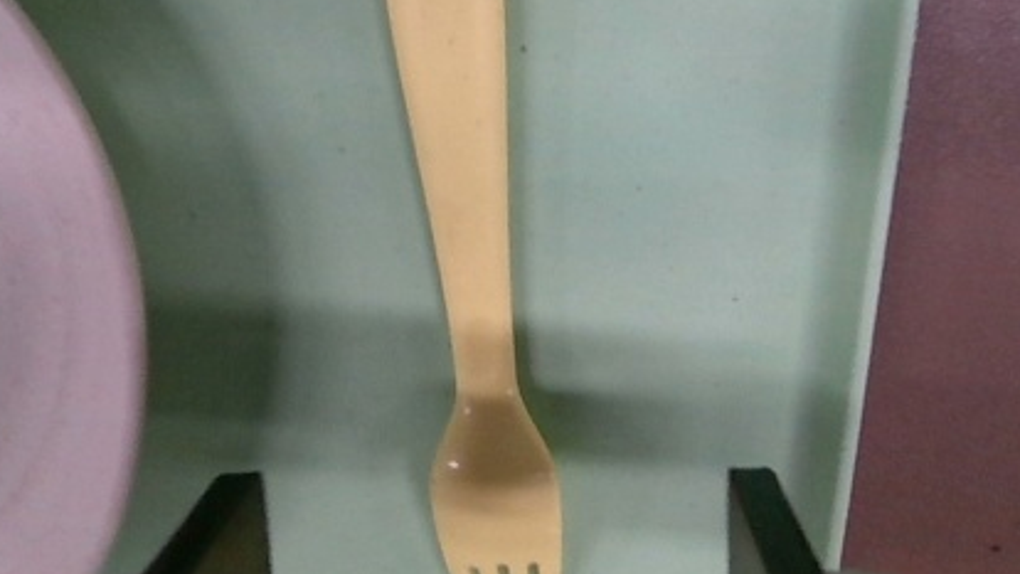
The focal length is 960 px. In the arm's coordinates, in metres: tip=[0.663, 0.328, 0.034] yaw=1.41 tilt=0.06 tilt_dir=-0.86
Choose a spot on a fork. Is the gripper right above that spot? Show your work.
Fork: at (491, 481)
Going straight down, the gripper lands at: (508, 439)
Error right in the picture ≈ -0.003 m
Error up in the picture ≈ -0.009 m
Picture right, in the arm's axes = (cos(yaw), sin(yaw)) = (cos(1.41), sin(1.41)) = (0.160, 0.987)
Picture up, in the arm's axes = (-sin(yaw), cos(yaw)) = (-0.987, 0.160)
Move = error right × picture right + error up × picture up = -0.003 × (0.160, 0.987) + (-0.009) × (-0.987, 0.160) = (0.008, -0.004) m
Goal = tip + move = (0.663, 0.328) + (0.008, -0.004) = (0.671, 0.324) m
Distance to move = √(0.008² + (-0.004)²) = 0.009 m
Lined up (within 0.02 m)? 0.009 < 0.02, so yes
